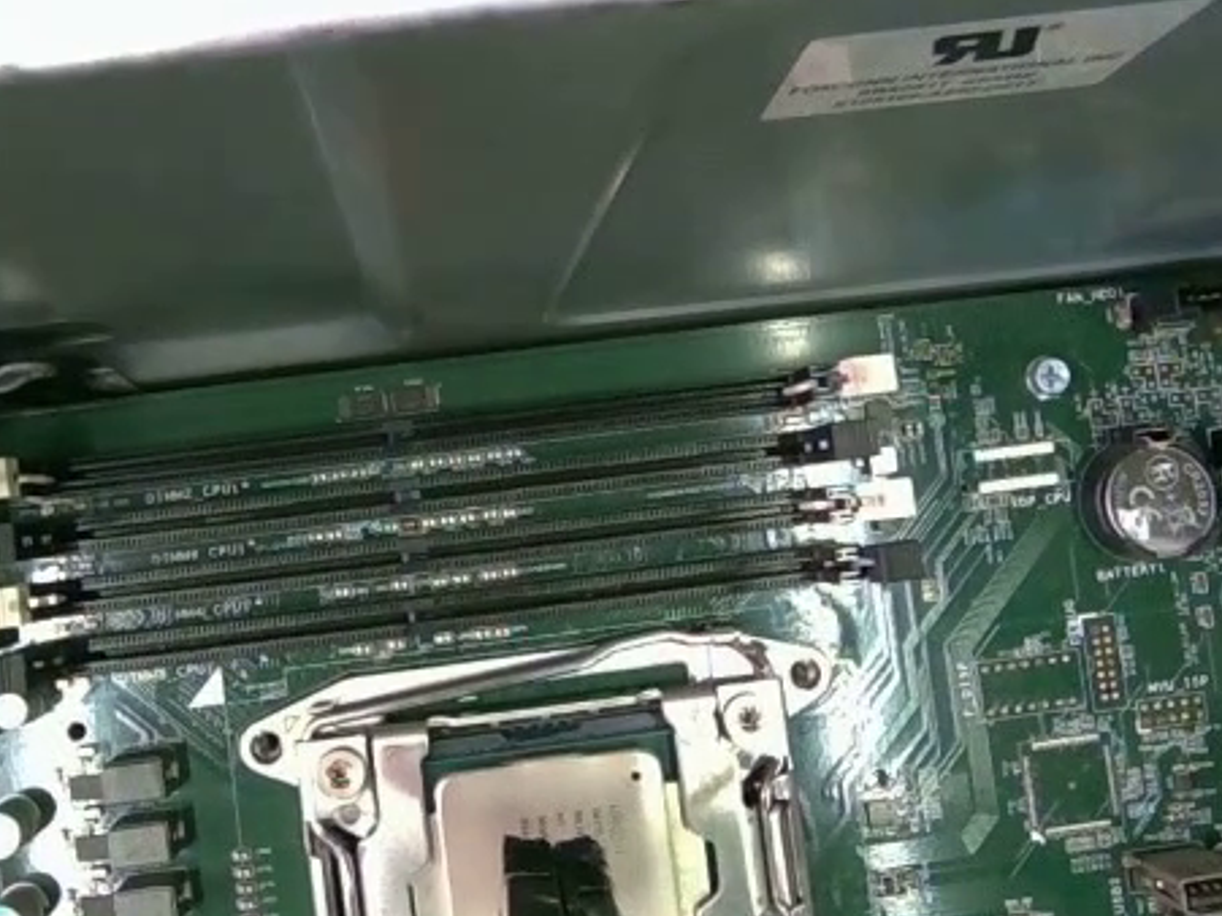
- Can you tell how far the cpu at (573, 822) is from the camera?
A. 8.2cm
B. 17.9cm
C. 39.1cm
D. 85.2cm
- B
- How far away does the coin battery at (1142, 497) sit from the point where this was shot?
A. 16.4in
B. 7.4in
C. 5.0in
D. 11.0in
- B
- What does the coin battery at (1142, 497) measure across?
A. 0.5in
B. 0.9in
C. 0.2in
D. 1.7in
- B
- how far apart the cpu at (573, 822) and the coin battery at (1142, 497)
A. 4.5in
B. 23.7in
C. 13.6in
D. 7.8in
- A
